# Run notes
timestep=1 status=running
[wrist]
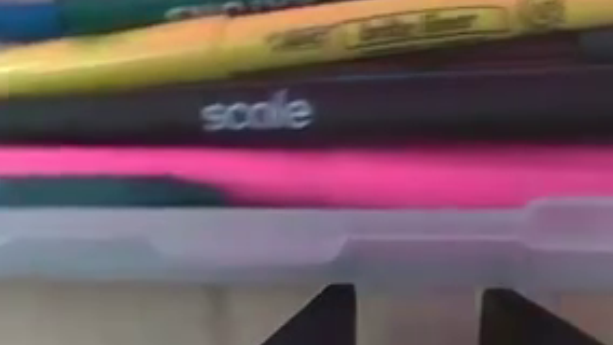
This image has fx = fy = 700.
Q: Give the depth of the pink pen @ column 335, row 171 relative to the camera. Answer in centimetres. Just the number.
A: 10.8
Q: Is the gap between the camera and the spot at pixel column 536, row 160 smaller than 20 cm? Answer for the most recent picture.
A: Yes
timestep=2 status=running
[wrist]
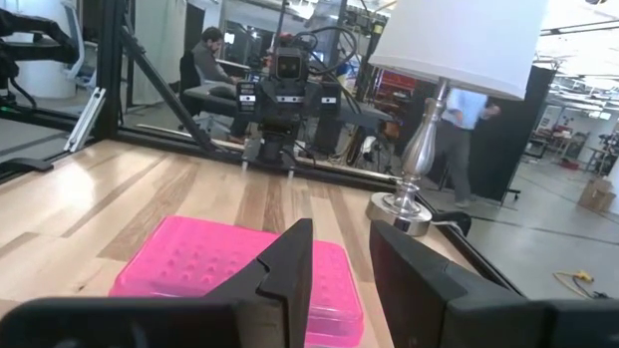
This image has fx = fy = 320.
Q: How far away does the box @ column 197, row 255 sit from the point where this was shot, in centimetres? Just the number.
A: 30.1
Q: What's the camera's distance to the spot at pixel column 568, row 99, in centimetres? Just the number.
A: 464.1
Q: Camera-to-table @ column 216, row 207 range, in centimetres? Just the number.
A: 53.0
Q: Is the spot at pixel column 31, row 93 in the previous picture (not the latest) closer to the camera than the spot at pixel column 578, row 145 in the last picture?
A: Yes
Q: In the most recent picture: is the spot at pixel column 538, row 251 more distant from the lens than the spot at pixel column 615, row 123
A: No
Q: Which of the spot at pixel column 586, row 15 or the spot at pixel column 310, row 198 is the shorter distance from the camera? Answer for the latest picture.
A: spot at pixel column 310, row 198
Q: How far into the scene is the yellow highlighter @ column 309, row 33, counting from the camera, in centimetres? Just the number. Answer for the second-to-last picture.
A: 11.0
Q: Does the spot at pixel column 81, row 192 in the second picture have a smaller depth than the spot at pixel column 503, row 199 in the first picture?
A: No
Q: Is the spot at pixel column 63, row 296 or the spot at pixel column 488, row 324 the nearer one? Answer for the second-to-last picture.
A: spot at pixel column 488, row 324
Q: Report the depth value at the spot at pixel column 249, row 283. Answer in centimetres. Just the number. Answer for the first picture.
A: 12.2
